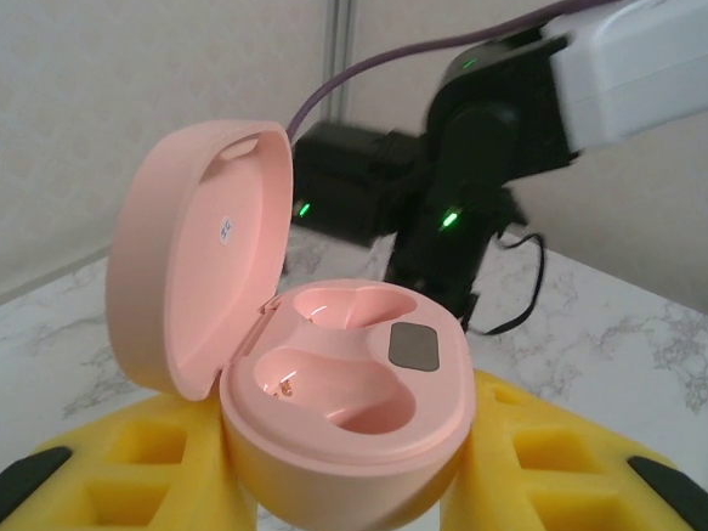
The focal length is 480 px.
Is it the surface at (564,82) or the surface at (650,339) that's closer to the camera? The surface at (564,82).
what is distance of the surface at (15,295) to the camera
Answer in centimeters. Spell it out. Forty-nine centimetres.
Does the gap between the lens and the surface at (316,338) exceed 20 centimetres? No.
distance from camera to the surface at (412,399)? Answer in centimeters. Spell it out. Seven centimetres.
